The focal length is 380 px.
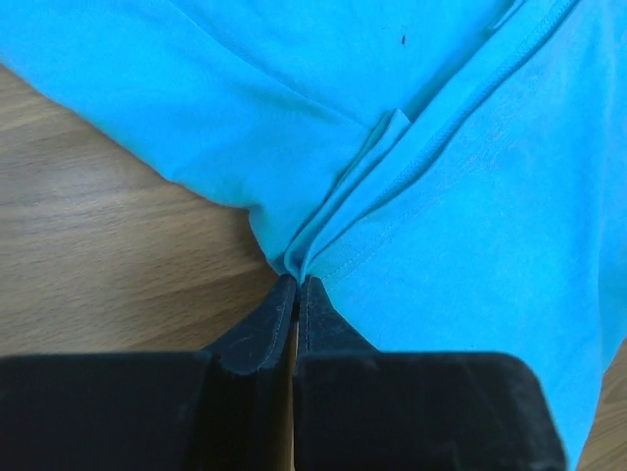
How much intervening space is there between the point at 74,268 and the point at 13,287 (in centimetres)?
1.9

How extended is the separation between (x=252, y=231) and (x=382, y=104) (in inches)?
2.89

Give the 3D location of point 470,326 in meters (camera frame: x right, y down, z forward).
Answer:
(0.076, 0.042, 0.188)

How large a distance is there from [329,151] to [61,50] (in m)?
0.093

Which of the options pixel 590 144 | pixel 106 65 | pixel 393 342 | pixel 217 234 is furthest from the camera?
pixel 590 144

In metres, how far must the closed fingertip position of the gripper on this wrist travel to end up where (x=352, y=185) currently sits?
0.043

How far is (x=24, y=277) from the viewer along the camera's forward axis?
129 millimetres

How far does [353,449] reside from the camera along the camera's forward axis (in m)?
0.029

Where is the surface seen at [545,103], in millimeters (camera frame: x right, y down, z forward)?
(108, -65, 179)

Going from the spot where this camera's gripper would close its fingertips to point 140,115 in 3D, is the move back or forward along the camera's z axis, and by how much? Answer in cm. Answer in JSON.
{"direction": "back", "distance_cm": 2.3}

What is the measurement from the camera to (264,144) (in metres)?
0.141

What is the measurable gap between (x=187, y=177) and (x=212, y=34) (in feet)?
0.159

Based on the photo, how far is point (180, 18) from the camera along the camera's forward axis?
12.4 cm

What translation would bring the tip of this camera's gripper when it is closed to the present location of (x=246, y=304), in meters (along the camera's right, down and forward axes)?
(-0.023, 0.010, 0.008)

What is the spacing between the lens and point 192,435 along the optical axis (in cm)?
3.7

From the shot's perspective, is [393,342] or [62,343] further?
[393,342]

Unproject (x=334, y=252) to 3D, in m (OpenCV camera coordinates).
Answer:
(0.007, 0.005, 0.154)

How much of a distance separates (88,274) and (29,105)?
5.8 cm

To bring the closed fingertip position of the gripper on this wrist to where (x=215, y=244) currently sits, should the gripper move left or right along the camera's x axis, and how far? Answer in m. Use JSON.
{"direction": "left", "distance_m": 0.034}

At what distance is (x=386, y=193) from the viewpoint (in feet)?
0.521

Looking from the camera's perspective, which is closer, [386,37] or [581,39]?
[386,37]

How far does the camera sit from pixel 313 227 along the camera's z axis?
15.0 centimetres

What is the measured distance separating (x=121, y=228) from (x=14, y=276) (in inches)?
1.47

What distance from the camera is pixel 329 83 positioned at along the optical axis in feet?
0.477

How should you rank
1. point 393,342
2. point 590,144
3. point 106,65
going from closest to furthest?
point 106,65 → point 393,342 → point 590,144

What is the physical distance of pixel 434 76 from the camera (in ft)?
0.527

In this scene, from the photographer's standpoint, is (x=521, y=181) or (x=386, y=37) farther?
(x=521, y=181)
